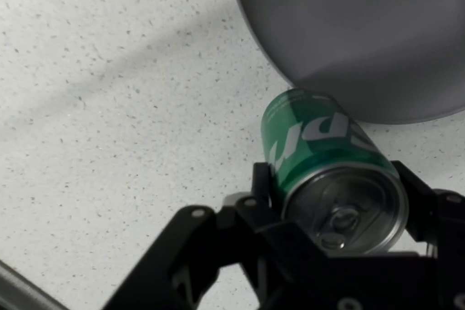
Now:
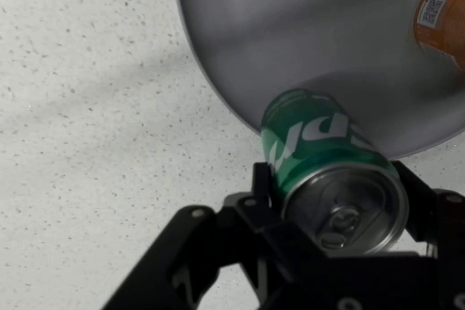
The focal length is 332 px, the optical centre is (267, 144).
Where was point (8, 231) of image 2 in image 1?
[93, 234]
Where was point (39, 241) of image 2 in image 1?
[121, 240]
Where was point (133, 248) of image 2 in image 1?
hidden
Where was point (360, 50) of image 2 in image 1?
[414, 4]
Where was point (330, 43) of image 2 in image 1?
[383, 2]
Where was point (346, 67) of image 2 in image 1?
[401, 23]
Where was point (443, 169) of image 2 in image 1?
out of view
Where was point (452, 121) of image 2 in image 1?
out of view
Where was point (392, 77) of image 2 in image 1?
[450, 26]
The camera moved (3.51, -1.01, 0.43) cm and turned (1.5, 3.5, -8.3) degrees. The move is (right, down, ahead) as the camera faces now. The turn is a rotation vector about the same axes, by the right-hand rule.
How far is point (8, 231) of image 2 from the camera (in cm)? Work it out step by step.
In image 1: (93, 234)
Lens distortion: small
Corrected for the turn = (93, 234) rotated by (-1.5, -3.5, 8.3) degrees = (53, 218)
Shift in x = 53 - 8 = 45 px
Pixels from centre = 53 - 267 = -214 px
Depth = (focal length · move right - pixels from centre · move ahead) / shift = (332 · 3.51 - (-214) · 0.43) / 45 = (1165.32 - (-92.02)) / 45 = 1257.34 / 45 = 27.9 cm
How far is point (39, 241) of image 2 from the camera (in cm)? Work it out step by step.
In image 1: (121, 240)
Lens distortion: small
Corrected for the turn = (121, 240) rotated by (-1.5, -3.5, 8.3) degrees = (81, 228)
Shift in x = 81 - 39 = 42 px
Pixels from centre = 81 - 267 = -186 px
Depth = (focal length · move right - pixels from centre · move ahead) / shift = (332 · 3.51 - (-186) · 0.43) / 42 = (1165.32 - (-79.98)) / 42 = 1245.3 / 42 = 29.6 cm
